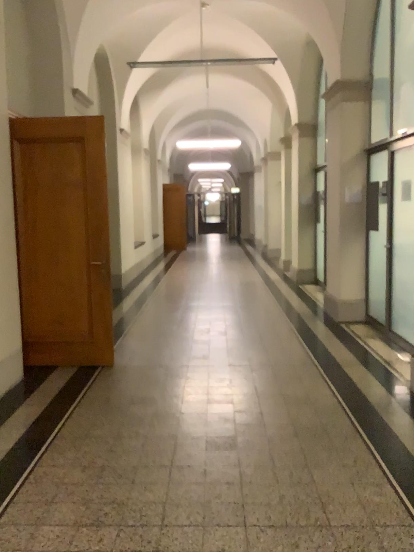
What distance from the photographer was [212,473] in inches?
123

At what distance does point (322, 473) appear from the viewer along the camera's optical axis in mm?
3118

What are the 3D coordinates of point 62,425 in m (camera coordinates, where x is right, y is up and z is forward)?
(-1.01, -1.04, 3.83)

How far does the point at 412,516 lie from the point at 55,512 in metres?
1.76

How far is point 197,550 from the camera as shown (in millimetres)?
2471

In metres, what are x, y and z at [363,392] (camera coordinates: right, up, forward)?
(1.25, -0.93, 4.42)

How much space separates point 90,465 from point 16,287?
6.97 ft

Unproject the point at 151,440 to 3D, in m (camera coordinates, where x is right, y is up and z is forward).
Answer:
(-0.36, -1.06, 3.56)

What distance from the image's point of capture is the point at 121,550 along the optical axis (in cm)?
247

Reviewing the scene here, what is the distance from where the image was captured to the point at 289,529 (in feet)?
8.54

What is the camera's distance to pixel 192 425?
379cm

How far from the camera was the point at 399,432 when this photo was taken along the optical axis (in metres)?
3.63

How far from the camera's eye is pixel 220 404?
4.16 metres

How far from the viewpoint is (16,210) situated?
4.77m

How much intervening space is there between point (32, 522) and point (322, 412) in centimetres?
216
